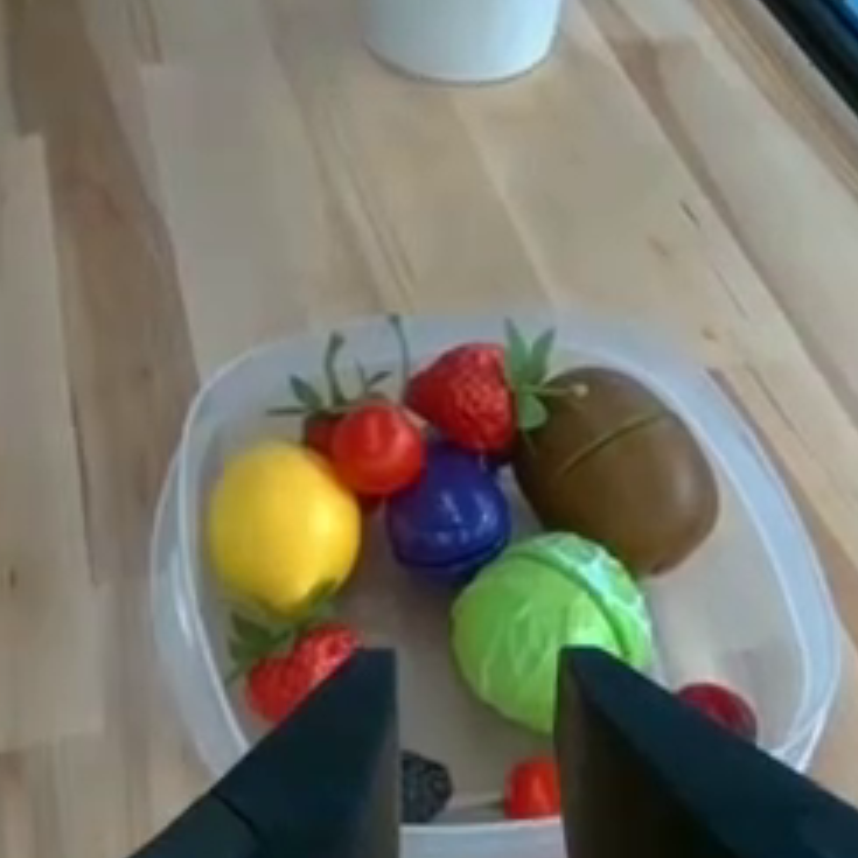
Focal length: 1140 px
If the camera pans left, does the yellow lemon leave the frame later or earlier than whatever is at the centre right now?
later
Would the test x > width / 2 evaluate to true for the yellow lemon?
no
